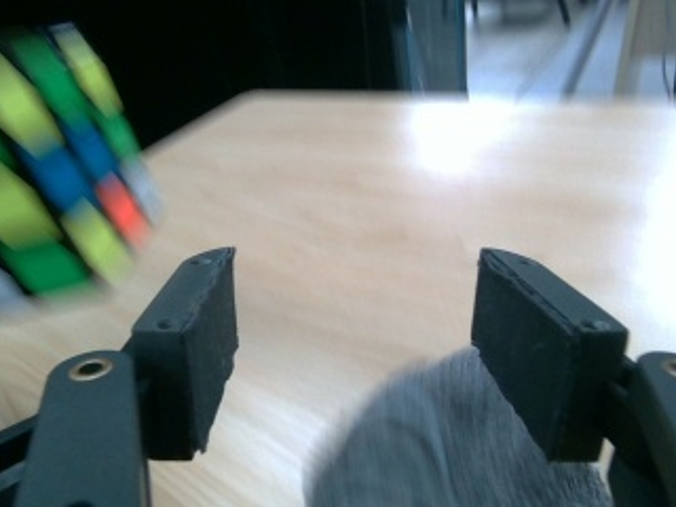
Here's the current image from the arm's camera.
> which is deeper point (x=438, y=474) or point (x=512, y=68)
Point (x=512, y=68).
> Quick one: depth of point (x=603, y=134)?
385 mm.
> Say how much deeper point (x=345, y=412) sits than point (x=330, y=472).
29 mm.
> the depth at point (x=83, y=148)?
114 mm.
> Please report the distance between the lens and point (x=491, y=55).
2520 mm.
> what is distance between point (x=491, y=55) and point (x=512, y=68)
275 mm.
